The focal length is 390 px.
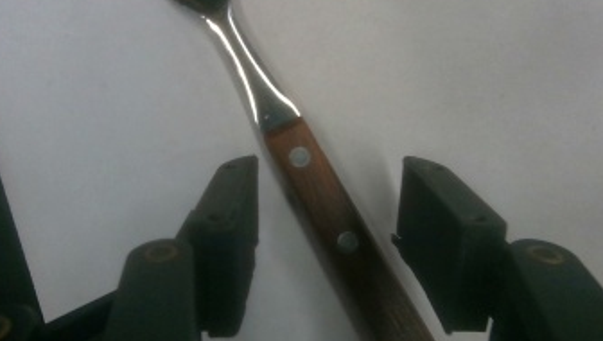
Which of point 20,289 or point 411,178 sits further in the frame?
point 20,289

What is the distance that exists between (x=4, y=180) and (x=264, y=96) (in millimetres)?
84

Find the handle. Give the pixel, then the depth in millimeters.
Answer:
(311, 205), 112 millimeters

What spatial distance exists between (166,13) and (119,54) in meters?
0.019

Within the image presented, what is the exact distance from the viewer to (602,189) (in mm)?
120

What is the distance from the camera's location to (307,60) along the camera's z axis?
12.0cm

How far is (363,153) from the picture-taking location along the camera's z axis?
0.120 metres

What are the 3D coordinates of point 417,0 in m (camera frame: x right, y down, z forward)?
(0.036, -0.053, 0.121)

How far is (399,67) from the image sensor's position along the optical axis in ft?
0.395

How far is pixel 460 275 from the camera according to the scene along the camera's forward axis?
7.1cm

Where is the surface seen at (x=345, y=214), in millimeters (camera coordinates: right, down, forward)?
(12, 12, 112)

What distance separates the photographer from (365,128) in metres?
0.120

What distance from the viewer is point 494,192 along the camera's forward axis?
120 mm

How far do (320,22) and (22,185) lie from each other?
105 mm

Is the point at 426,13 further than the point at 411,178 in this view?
Yes

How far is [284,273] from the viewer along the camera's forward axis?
0.119 meters

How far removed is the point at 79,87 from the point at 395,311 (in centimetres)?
11.6
